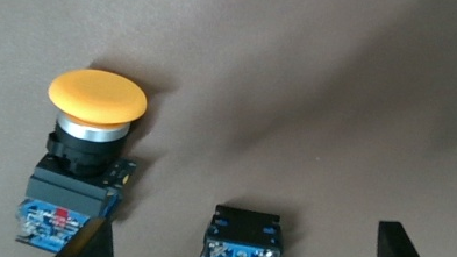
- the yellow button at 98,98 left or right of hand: left
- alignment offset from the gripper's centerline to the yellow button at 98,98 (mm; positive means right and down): [-61, -45]
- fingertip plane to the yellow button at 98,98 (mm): 22
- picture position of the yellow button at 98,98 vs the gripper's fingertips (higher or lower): higher
